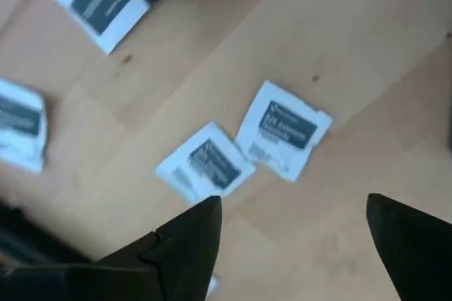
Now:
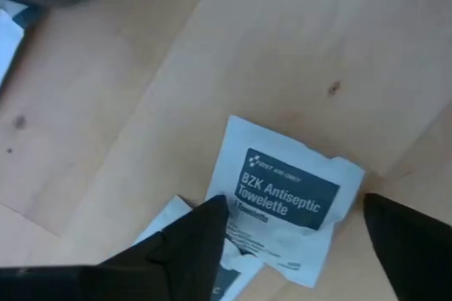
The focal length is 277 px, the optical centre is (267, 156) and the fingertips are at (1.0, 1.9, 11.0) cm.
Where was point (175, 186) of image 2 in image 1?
[215, 114]
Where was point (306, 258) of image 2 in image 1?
[294, 165]
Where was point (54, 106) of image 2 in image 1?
[151, 54]
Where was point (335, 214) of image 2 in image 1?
[313, 142]
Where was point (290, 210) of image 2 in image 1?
[290, 137]
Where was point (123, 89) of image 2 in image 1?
[195, 51]
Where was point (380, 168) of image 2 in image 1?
[340, 121]
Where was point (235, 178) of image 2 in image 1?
[261, 116]
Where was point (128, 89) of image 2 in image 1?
[197, 52]
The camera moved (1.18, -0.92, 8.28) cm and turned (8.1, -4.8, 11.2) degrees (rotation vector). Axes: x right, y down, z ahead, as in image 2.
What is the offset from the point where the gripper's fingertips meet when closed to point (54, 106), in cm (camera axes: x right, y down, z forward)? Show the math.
Match in image 1: (151, 54)
Lens distortion: small
Corrected for the turn = (151, 54) rotated by (-8.1, 4.8, -11.2) degrees = (168, 119)
Parallax in x = 168 − 54 = 114 px
Pixels from centre = 168 − 267 = -99 px
Depth = (focal length × move right − pixels from centre × move ahead) ÷ parallax = (277 × 1.18 − (-99) × 8.28) ÷ 114 = (326.86 − (-819.72)) ÷ 114 = 1146.58 ÷ 114 = 10.1 cm
Right of the camera = (x − centre x) × depth ÷ focal length = (54 − 267) × 10.1 ÷ 277 = -7.8 cm
Down from the camera = (y − centre y) × depth ÷ focal length = (106 − 156) × 10.1 ÷ 277 = -1.8 cm
Offset = (right, down, depth) − fingertips = (-7.8, -1.8, 10.1) − (1.0, 1.9, 11.0) = (-8.8, -3.7, -0.9) cm
Between the fingers? no
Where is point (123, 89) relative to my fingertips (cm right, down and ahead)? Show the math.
Match in image 1: (195, 51)
Lens distortion: small
Corrected for the turn = (195, 51) rotated by (-8.1, 4.8, -11.2) degrees = (207, 108)
Parallax in x = 207 − 123 = 84 px
Pixels from centre = 207 − 267 = -60 px
Depth = (focal length × move right − pixels from centre × move ahead) ÷ parallax = (277 × 1.18 − (-60) × 8.28) ÷ 84 = (326.86 − (-496.8)) ÷ 84 = 823.66 ÷ 84 = 9.8 cm
Right of the camera = (x − centre x) × depth ÷ focal length = (123 − 267) × 9.8 ÷ 277 = -5.1 cm
Down from the camera = (y − centre y) × depth ÷ focal length = (89 − 156) × 9.8 ÷ 277 = -2.4 cm
Offset = (right, down, depth) − fingertips = (-5.1, -2.4, 9.8) − (1.0, 1.9, 11.0) = (-6.1, -4.3, -1.2) cm
Between the fingers? no
